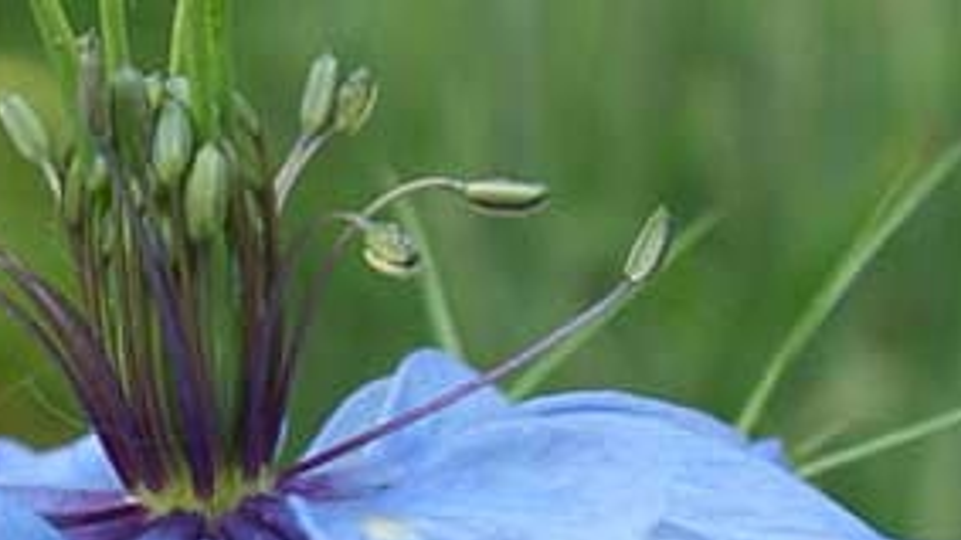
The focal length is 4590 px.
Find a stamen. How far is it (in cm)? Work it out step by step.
Location: (517, 361)
Edge pixels: (283, 483), (667, 249)
Apparent size = √((667 - 283)² + (483 - 249)²) = 450 px
Actual size ≈ 1.3 cm
Depth = focal length × actual size / apparent size = 4590 × 1.3 / 450 = 13.3 cm
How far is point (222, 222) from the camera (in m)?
0.13
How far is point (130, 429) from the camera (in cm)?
13.3
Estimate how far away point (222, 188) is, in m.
0.13
